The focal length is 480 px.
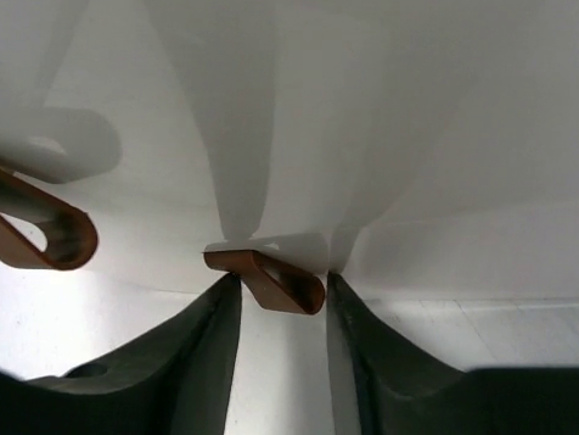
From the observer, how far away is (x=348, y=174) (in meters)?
0.09

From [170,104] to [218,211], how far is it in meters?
0.04

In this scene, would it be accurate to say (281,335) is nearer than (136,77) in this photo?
No

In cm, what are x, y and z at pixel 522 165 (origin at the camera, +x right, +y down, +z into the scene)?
(3.7, -0.8, 7.5)

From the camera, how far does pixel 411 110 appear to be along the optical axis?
0.07 m

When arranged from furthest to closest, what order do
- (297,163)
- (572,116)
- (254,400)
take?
1. (254,400)
2. (297,163)
3. (572,116)

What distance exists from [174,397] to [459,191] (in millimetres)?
59

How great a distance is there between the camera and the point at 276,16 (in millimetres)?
53

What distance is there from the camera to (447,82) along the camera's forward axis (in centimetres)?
6.0

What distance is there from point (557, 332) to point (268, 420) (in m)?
0.11

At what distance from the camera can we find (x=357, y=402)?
0.216 ft

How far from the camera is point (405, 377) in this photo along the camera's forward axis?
71mm

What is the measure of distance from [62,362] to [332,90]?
28.2 cm

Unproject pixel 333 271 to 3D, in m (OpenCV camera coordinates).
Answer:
(0.013, 0.016, 0.143)

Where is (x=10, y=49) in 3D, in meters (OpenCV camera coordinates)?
(-0.035, -0.021, 0.060)

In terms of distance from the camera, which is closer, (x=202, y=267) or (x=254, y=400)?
(x=202, y=267)

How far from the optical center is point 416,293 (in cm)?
14.8

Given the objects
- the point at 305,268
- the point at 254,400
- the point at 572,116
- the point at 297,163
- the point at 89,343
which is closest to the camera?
the point at 572,116

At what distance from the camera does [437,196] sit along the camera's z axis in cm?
8.8

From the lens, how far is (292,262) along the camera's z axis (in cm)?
14.0

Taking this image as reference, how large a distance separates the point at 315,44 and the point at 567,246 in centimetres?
7.7

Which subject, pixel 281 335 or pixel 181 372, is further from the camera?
pixel 281 335

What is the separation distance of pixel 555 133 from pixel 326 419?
0.13m
